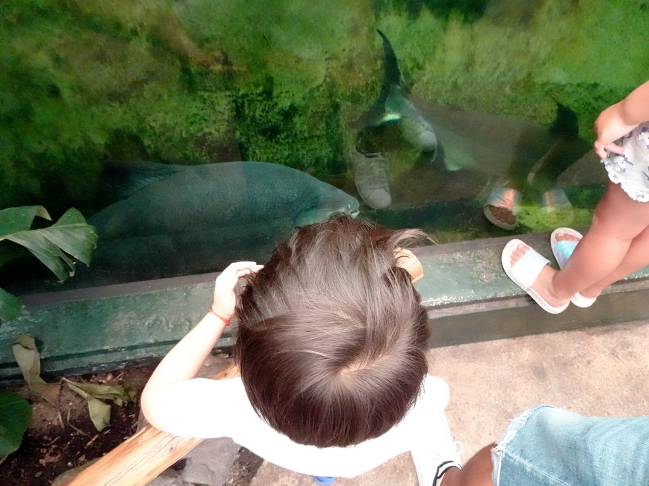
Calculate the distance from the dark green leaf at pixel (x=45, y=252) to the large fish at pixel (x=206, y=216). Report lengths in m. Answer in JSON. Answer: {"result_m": 0.66}
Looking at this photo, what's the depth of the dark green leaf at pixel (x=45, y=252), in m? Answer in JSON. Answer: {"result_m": 1.00}
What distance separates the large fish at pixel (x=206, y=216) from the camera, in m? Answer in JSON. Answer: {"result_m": 1.63}
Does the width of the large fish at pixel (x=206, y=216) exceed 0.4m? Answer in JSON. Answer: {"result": false}
